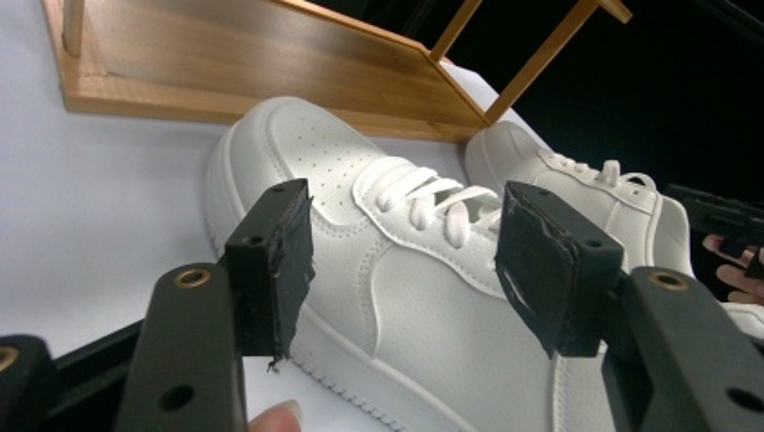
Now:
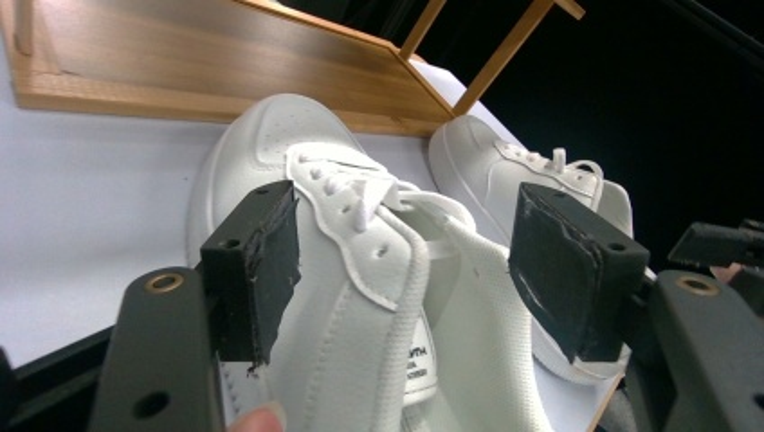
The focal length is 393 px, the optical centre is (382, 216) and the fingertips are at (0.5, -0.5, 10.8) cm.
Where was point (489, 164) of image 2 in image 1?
[533, 174]
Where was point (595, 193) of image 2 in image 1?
[654, 210]
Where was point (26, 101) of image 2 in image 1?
[74, 105]
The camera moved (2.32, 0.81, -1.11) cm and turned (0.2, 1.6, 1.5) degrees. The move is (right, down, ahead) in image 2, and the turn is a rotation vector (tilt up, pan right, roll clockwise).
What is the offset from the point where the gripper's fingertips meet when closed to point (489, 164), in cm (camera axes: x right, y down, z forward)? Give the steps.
Same point in image 1: (533, 174)
Lens distortion: small
Without the rotation = (533, 174) rotated by (-0.2, -1.6, -1.5) degrees = (519, 172)
Parallax in x = 519 - 489 = 30 px
Pixels from centre = 519 - 382 = 137 px
Depth = (focal length * move right - pixels from centre * move ahead) / parallax = (393 * 2.32 - 137 * (-1.11)) / 30 = (911.76 - (-152.07)) / 30 = 1063.83 / 30 = 35.5 cm
Right of the camera = (x - centre x) * depth / focal length = (489 - 382) * 35.5 / 393 = 9.7 cm
Down from the camera = (y - centre y) * depth / focal length = (164 - 216) * 35.5 / 393 = -4.7 cm
From the fingertips = (right, down, depth) - fingertips = (9.7, -4.7, 35.5) - (0.5, -0.5, 10.8) = (9.2, -4.2, 24.7) cm
Between the fingers? no
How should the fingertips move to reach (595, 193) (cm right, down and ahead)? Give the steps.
Same point in image 1: (654, 210)
Lens distortion: small
Without the rotation = (654, 210) rotated by (-0.2, -1.6, -1.5) degrees = (638, 205)
Parallax in x = 638 - 595 = 43 px
Pixels from centre = 638 - 382 = 256 px
Depth = (focal length * move right - pixels from centre * move ahead) / parallax = (393 * 2.32 - 256 * (-1.11)) / 43 = (911.76 - (-284.16)) / 43 = 1195.92 / 43 = 27.8 cm
Right of the camera: about 15.2 cm
Down from the camera: about -1.6 cm
From the fingertips = (right, down, depth) - fingertips = (15.2, -1.6, 27.8) - (0.5, -0.5, 10.8) = (14.7, -1.1, 17.0) cm
Between the fingers? no
